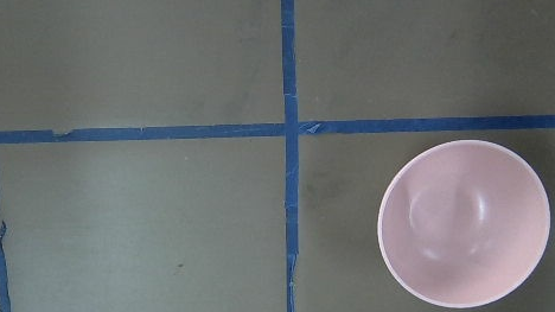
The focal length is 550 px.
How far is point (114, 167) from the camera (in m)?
0.440
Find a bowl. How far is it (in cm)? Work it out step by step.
Position in the image: (465, 212)
Endpoints: (463, 140), (463, 306)
Size in pixels = 306 − 140 = 166 px
Physical size ≈ 12.0 cm
Depth = focal length × physical size ÷ size in pixels = 550 × 12.0 ÷ 166 = 39.8 cm
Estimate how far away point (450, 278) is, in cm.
42.4
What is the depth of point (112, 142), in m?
0.436
